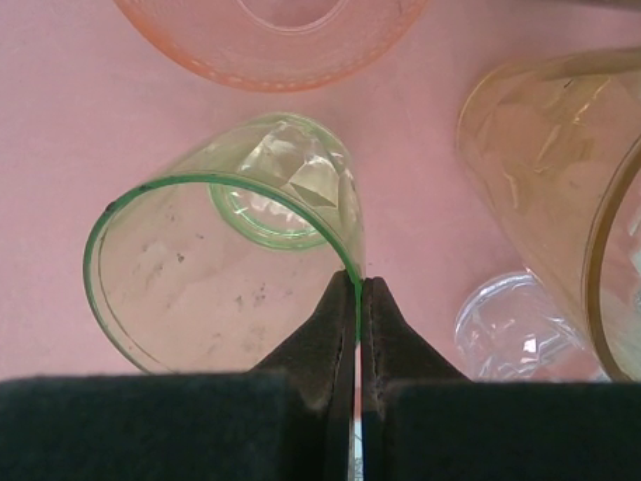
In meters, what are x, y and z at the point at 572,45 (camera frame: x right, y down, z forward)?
(0.103, -0.080, 0.214)

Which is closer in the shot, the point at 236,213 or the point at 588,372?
the point at 236,213

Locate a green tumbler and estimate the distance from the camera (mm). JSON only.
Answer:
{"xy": [226, 254], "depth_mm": 193}

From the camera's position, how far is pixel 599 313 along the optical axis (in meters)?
0.101

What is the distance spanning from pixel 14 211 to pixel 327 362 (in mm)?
197

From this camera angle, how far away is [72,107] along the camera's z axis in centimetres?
22.1

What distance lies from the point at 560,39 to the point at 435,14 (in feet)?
0.175

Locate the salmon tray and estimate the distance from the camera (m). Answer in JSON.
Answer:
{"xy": [16, 93], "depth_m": 0.219}

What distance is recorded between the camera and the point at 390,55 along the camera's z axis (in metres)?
0.215

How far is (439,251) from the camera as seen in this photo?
0.246 m

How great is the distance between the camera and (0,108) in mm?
221

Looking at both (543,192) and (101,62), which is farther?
(101,62)

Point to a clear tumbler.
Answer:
(514, 324)

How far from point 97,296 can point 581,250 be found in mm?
119

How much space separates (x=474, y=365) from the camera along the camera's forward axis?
0.879 feet

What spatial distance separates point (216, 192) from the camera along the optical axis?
0.196 meters

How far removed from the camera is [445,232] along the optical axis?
0.797ft

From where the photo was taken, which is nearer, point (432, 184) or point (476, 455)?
point (476, 455)

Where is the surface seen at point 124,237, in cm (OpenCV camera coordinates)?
(-5.3, -0.1, 15.5)

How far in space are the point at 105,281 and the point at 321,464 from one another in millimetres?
114
